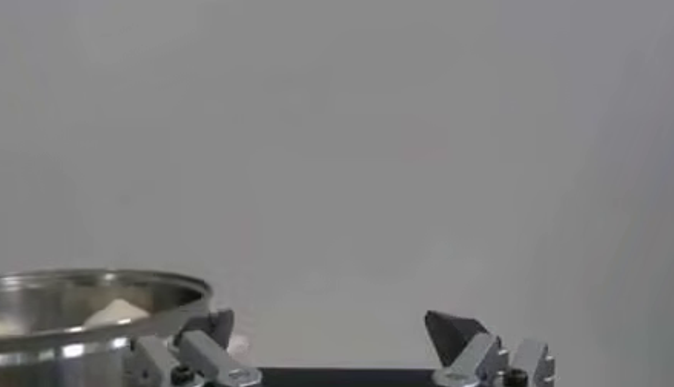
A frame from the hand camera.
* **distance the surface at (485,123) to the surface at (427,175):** 9 cm
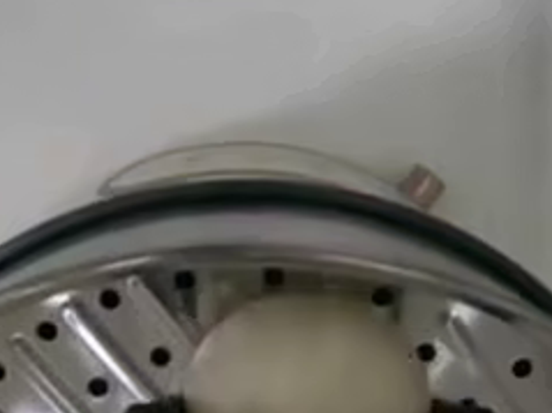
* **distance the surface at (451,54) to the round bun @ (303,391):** 22 cm
